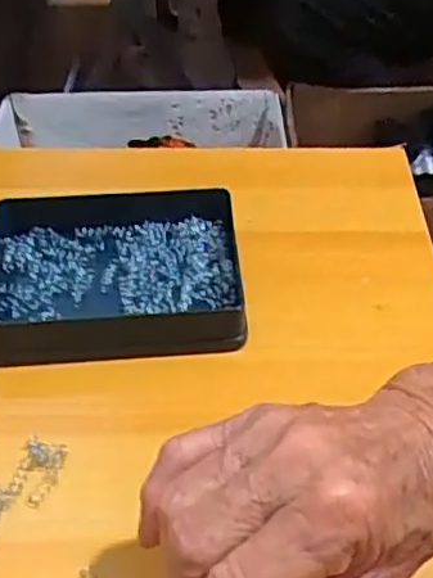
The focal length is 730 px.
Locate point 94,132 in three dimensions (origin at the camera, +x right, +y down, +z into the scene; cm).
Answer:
(-18.1, -23.2, 109.0)

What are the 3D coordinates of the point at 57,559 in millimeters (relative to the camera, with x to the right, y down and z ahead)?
(-71, 121, 324)

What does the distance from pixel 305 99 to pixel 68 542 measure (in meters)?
0.840

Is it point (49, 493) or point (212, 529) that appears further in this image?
point (49, 493)

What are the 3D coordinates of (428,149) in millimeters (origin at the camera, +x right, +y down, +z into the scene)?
(299, -197, 1015)

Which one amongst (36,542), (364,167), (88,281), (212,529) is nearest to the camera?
(212,529)

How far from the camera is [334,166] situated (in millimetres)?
530

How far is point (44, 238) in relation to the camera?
18.19 inches

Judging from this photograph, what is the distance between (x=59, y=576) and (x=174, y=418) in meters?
0.094

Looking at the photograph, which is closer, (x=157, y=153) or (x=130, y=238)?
(x=130, y=238)

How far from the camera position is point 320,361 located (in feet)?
1.321

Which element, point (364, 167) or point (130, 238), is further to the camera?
point (364, 167)

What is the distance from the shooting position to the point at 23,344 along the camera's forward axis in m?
0.391

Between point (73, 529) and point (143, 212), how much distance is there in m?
0.206

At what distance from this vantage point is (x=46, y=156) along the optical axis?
0.533 metres

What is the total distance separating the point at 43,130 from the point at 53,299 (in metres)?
0.705

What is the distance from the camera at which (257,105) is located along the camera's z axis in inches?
40.95

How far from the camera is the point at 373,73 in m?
1.118

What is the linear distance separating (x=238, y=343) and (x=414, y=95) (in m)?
0.774

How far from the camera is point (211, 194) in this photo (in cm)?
46.3

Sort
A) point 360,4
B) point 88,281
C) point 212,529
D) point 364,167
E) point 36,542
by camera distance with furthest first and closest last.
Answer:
point 360,4 → point 364,167 → point 88,281 → point 36,542 → point 212,529

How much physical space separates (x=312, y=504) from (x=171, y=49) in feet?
4.282

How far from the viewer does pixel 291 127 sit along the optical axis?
104.7cm
